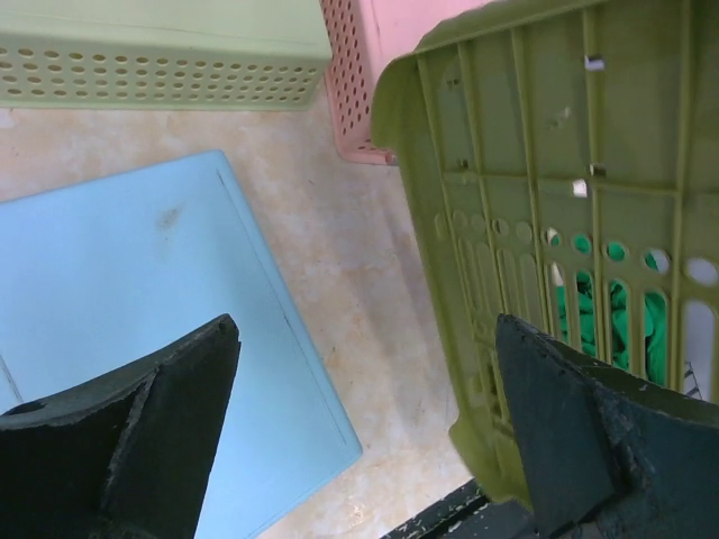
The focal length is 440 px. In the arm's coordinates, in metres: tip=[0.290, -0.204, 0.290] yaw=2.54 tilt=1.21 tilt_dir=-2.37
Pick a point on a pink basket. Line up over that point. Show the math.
Pink basket: at (373, 33)
Going straight down, the gripper lands at: (247, 364)
Gap right in the image ≈ 0.094 m
Gap up in the image ≈ 0.326 m
Image right, in the arm's axes = (cos(yaw), sin(yaw)) = (cos(2.54), sin(2.54)) = (-0.824, 0.566)
Image up, in the arm's axes = (-sin(yaw), cos(yaw)) = (-0.566, -0.824)
Move = gap right × image right + gap up × image up = 0.094 × (-0.824, 0.566) + 0.326 × (-0.566, -0.824) = (-0.262, -0.215) m
Target = tip + move = (0.290, -0.204) + (-0.262, -0.215) = (0.028, -0.419) m
Length of the move = √((-0.262)² + (-0.215)²) = 0.339 m
Lined up already (within 0.02 m)? 0.339 ≥ 0.02, so no
